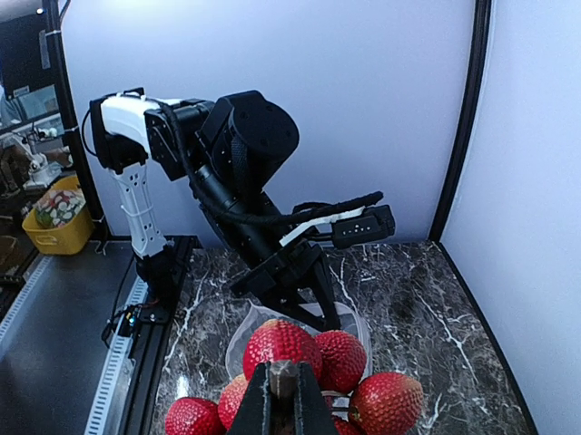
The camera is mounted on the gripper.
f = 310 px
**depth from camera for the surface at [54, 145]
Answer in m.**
0.748

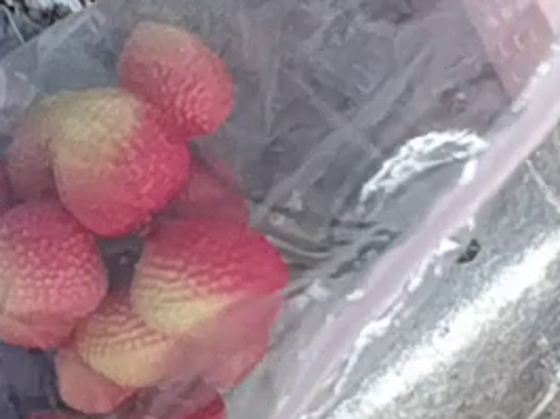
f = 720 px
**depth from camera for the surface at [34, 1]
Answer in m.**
0.299

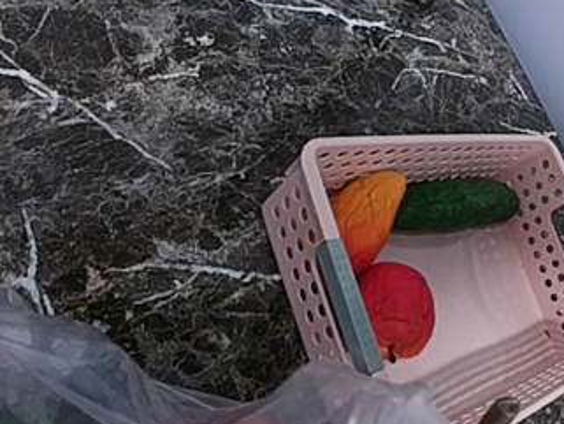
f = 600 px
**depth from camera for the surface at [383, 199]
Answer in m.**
0.421

